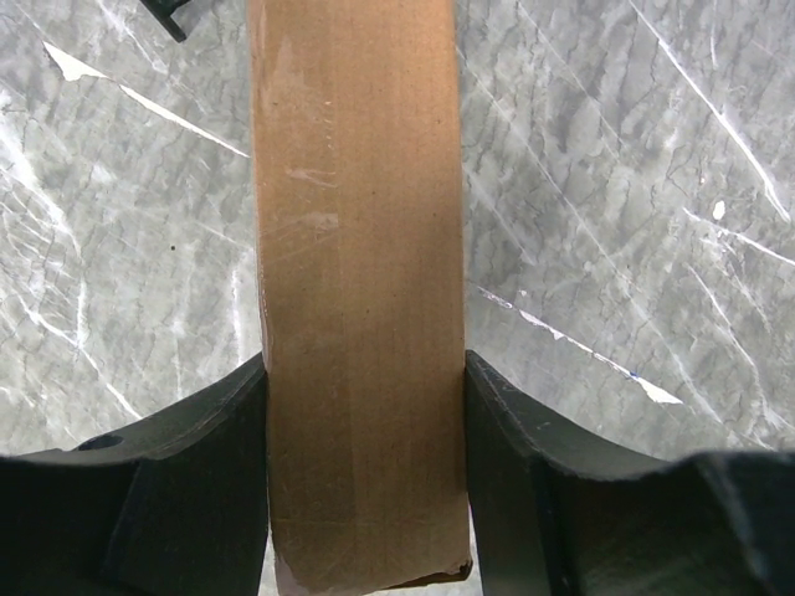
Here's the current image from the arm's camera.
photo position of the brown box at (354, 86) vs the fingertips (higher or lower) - Higher.
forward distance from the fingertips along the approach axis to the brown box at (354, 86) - 3.5 cm.
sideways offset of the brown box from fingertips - Left 0.5 cm.
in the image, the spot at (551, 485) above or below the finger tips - Below.
